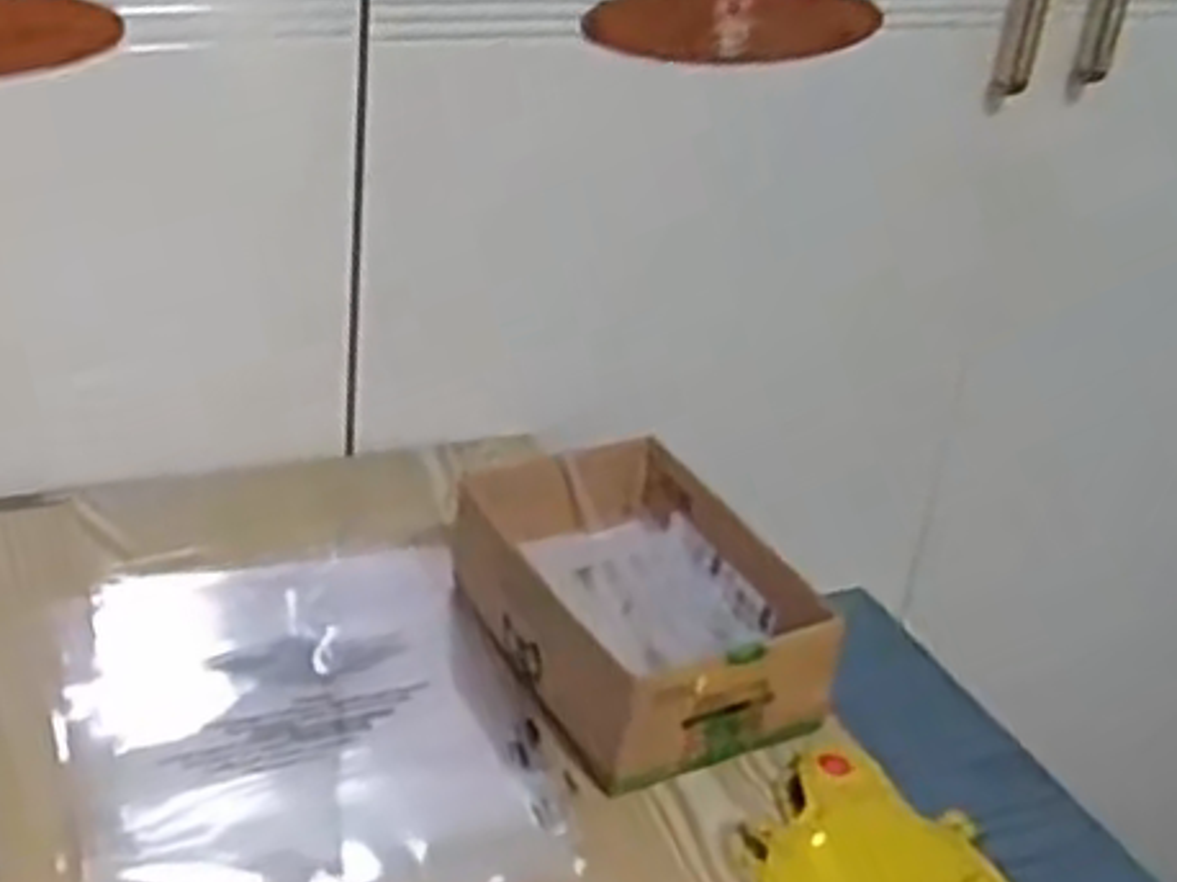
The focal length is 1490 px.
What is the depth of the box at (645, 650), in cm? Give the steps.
Edge pixels: (535, 455), (755, 751)
True size ~ 18.7 cm
Size in the image = sqrt((755 - 535)**2 + (751 - 455)**2) = 369 px
Depth = focal length * true size / size in the image = 1490 * 18.7 / 369 = 75.5 cm
